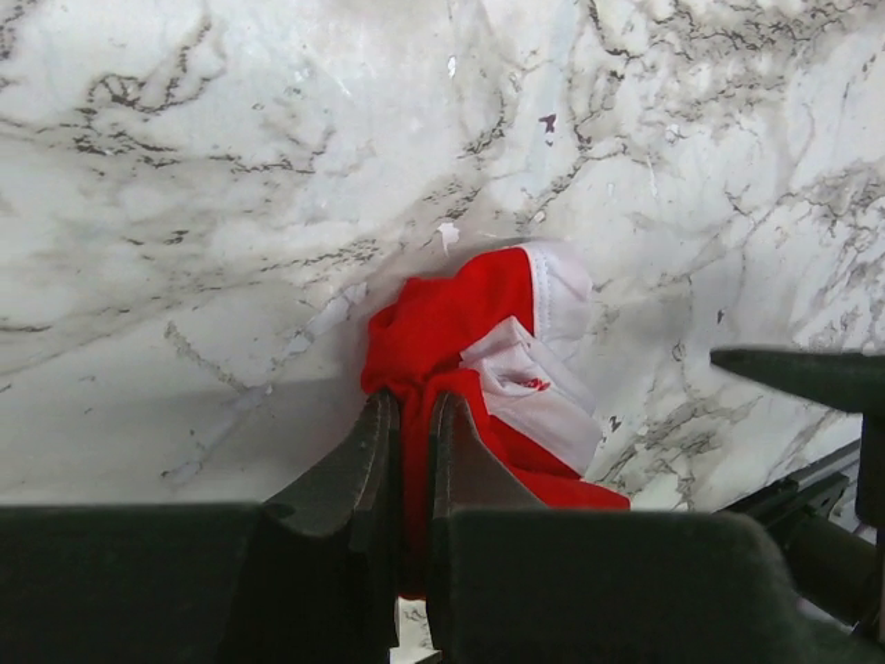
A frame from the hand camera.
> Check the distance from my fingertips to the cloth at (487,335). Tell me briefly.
30 millimetres away.
